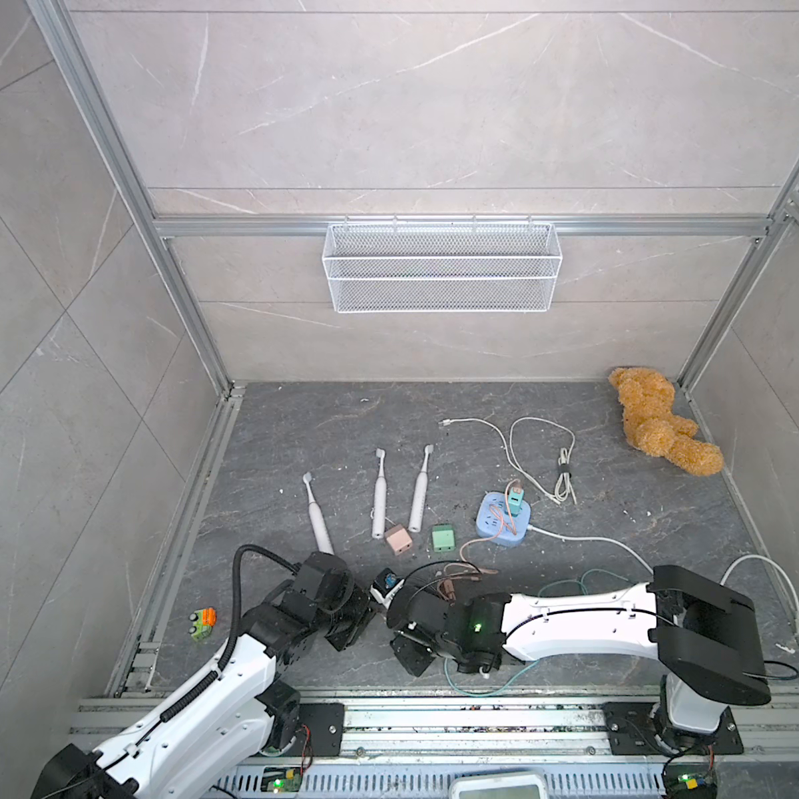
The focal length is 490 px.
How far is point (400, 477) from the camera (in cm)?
105.9
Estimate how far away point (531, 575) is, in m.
0.92
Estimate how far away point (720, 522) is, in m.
0.99
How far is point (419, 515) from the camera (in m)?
0.98
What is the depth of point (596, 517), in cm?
99.9
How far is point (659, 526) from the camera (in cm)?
98.5
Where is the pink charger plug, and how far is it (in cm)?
(399, 540), 93.8 cm
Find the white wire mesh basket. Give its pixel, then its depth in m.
(368, 260), 0.874 m
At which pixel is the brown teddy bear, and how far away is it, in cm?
(647, 398), 108.4 cm
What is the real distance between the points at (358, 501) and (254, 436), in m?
0.31
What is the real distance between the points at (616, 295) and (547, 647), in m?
0.81
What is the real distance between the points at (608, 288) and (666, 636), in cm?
81.2
